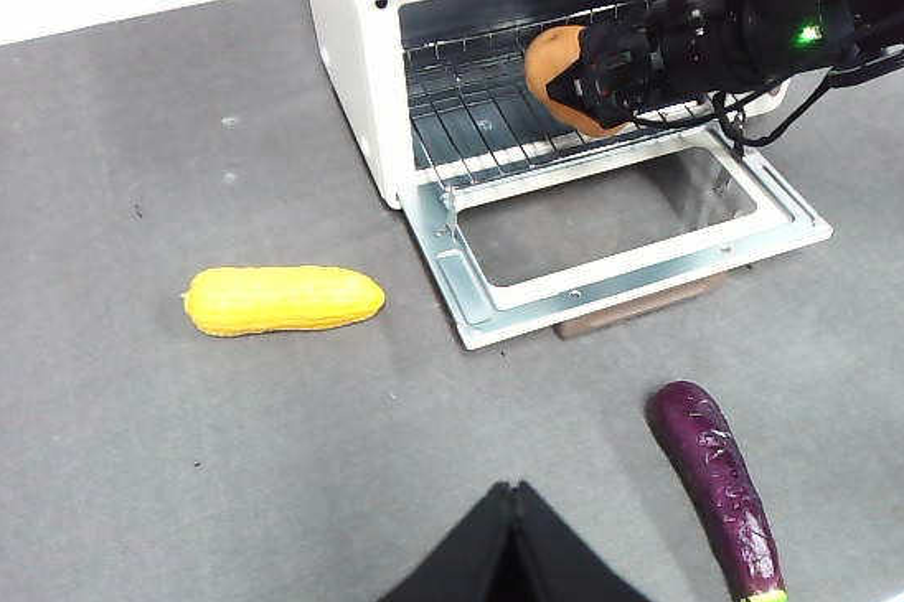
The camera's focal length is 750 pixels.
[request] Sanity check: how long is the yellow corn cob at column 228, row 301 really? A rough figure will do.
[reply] 14 centimetres, roughly.
